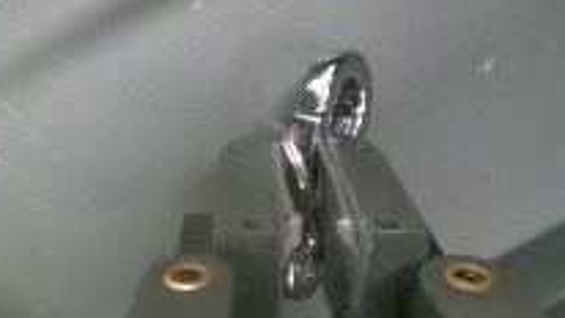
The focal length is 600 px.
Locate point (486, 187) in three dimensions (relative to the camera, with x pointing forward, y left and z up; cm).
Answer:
(13.6, -4.5, -0.6)

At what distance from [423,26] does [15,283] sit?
0.10 meters

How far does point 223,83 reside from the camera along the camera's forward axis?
0.409 feet

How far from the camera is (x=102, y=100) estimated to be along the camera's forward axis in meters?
0.12

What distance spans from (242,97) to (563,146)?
0.07 m

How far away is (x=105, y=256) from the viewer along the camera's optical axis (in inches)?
4.89

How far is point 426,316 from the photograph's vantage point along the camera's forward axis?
0.07 m

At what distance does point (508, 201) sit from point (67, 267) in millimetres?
98

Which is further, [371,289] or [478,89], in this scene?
[478,89]

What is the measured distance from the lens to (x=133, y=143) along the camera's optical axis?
12.3 centimetres

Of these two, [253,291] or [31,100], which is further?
[31,100]

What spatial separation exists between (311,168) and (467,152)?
0.147 ft

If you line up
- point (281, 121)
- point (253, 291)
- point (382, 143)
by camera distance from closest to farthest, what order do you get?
point (253, 291)
point (281, 121)
point (382, 143)

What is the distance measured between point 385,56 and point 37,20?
0.07 metres

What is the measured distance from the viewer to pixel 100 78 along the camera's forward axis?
0.395ft

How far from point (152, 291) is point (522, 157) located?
98 millimetres

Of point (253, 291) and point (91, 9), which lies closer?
point (253, 291)

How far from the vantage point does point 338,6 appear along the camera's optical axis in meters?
0.13

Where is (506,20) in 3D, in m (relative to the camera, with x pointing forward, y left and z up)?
(0.133, -0.049, 0.030)

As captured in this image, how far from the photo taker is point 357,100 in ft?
0.41

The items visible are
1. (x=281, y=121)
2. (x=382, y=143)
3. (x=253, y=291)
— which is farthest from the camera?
(x=382, y=143)

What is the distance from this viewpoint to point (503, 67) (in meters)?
0.13

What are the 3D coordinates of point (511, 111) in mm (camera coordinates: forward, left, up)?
(135, -50, 11)
